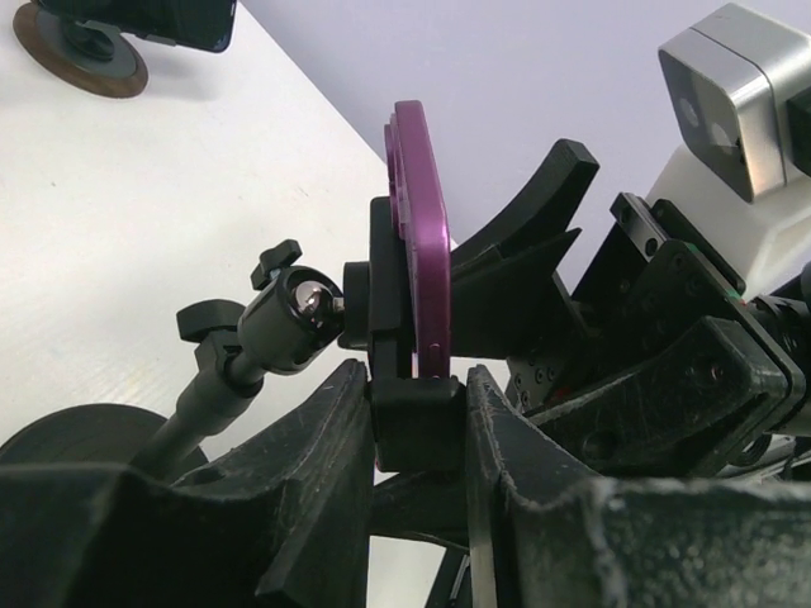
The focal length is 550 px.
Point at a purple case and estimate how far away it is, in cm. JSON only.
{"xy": [421, 222], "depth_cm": 11.6}
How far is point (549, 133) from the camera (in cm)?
66.4
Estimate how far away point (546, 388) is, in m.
0.22
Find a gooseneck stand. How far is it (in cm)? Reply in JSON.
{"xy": [81, 51], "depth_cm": 42.6}
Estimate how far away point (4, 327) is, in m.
0.29
